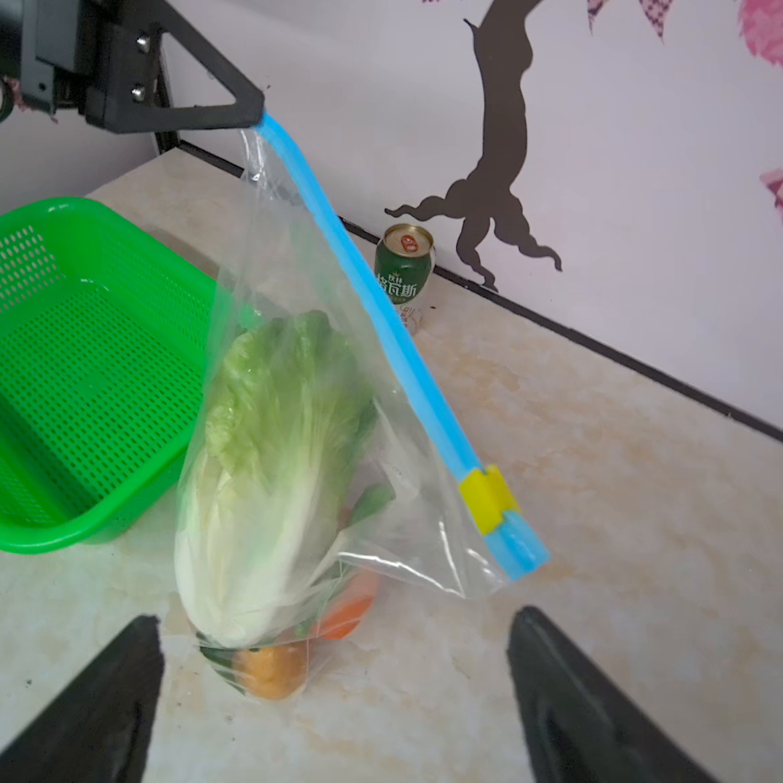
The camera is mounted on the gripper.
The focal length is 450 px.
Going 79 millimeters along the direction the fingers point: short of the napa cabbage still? Yes
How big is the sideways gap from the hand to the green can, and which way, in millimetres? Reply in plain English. Measured sideways from the fingers, the position of the green can is 77 millimeters right.
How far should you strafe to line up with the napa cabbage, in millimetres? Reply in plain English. Measured sideways from the fingers, the position of the napa cabbage is 28 millimeters left.
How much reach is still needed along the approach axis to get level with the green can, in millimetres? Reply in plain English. Projected onto the approach axis, the distance from the fingertips to the green can comes to 405 millimeters.
